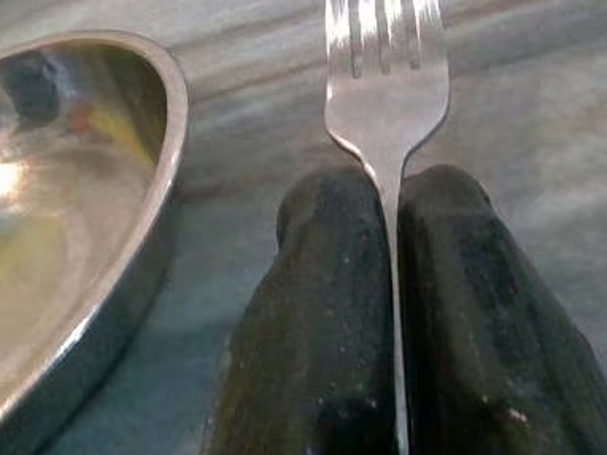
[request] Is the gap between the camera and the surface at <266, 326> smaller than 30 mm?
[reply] No
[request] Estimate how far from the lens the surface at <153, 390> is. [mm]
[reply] 136 mm
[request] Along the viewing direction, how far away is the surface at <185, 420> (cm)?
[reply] 12.9 cm
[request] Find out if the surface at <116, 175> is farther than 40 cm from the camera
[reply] No
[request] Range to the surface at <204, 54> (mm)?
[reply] 220 mm
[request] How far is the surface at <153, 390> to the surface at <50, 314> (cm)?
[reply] 3.8 cm
